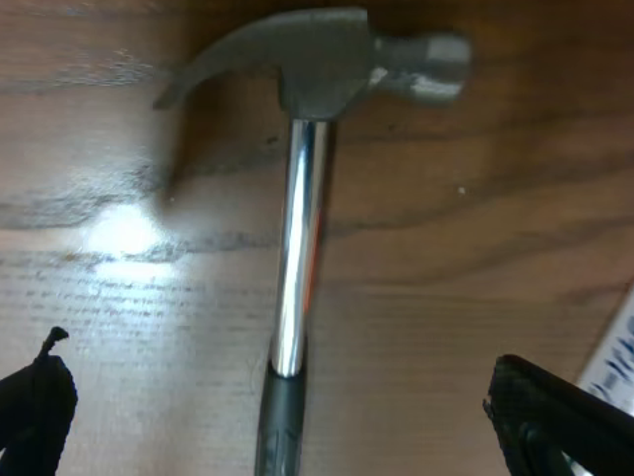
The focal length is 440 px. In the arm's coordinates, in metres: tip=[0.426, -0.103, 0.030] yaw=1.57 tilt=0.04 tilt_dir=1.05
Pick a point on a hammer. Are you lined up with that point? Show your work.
Hammer: pixel (337, 61)
Where the gripper would land: (272, 290)
Error right in the image ≈ 0.013 m
Error up in the image ≈ 0.066 m
Image right, in the arm's axes = (cos(yaw), sin(yaw)) = (cos(1.57), sin(1.57)) = (0.001, 1.000)
Image up, in the arm's axes = (-sin(yaw), cos(yaw)) = (-1.000, 0.001)
Move = error right × image right + error up × image up = 0.013 × (0.001, 1.000) + 0.066 × (-1.000, 0.001) = (-0.066, 0.013) m
New position = tip + move = (0.426, -0.103) + (-0.066, 0.013) = (0.360, -0.090) m
Distance to move = √((-0.066)² + 0.013²) = 0.067 m
Lined up (within 0.02 m)? 0.067 ≥ 0.02, so no
